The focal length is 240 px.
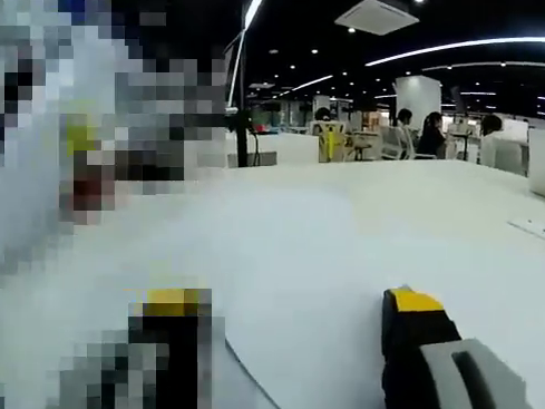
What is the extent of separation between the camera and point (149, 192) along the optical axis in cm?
33.5

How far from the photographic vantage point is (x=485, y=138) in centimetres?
153.5

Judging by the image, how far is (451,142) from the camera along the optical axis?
2.583 m

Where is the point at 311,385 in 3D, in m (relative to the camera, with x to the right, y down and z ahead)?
(0.013, 0.072, 0.072)

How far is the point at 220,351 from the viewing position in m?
0.088

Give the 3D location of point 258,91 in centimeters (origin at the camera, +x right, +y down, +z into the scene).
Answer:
(-34.1, -235.9, 453.7)

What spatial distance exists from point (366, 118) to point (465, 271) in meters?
5.107

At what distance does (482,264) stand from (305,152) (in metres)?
1.923

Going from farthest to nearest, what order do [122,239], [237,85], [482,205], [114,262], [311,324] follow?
1. [237,85]
2. [482,205]
3. [122,239]
4. [114,262]
5. [311,324]

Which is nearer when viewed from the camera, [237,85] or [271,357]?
[271,357]

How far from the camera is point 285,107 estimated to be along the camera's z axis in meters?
4.595

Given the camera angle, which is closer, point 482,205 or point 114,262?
point 114,262

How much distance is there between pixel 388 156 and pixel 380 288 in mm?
3823

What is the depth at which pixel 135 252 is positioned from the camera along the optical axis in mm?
168

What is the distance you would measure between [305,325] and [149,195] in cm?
30.0

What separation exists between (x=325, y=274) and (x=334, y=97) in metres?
5.094

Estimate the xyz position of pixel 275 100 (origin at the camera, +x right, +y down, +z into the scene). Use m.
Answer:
(0.043, -2.160, 4.567)

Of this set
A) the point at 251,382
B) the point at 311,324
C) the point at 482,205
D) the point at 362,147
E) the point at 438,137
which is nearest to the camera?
the point at 251,382

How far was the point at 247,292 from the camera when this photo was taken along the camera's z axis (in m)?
0.132

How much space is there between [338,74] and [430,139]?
2897mm

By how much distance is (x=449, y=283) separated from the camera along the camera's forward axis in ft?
0.382

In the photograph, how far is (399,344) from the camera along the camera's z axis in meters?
0.058

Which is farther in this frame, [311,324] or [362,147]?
[362,147]
